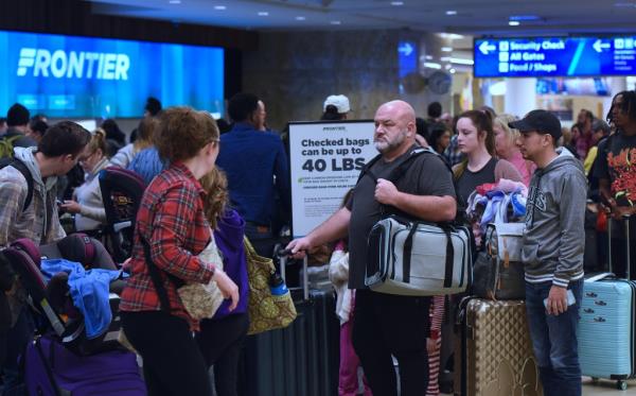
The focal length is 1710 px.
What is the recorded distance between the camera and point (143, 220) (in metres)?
6.35

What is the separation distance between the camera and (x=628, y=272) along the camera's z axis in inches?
461

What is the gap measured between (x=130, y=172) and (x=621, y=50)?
54.7 ft

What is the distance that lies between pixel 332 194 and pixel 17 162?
8.02 feet

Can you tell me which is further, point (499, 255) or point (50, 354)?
point (499, 255)

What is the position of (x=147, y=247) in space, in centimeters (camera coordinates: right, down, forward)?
(-63, 18, 632)

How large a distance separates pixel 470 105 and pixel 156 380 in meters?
42.6

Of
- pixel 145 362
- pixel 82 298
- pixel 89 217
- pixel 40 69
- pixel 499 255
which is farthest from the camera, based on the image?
pixel 40 69

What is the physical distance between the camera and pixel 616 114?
1156 centimetres

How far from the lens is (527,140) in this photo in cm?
881

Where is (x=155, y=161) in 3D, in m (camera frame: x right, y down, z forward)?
(-1.16, -0.26, 12.15)

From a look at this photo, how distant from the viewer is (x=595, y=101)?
51003 millimetres

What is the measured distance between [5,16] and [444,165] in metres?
16.0

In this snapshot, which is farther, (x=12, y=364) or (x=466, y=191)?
(x=466, y=191)

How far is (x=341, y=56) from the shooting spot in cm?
3185

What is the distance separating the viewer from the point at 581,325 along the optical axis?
1057 cm

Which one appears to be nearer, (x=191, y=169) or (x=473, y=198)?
(x=191, y=169)

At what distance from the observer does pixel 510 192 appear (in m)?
9.55

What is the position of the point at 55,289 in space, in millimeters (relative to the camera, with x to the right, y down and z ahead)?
(-1197, 416, 7784)

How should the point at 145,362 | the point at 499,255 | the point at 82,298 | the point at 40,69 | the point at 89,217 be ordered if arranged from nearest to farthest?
1. the point at 145,362
2. the point at 82,298
3. the point at 499,255
4. the point at 89,217
5. the point at 40,69

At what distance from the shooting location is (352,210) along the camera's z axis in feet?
26.9

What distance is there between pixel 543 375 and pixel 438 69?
24428 mm

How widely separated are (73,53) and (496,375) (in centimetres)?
1752
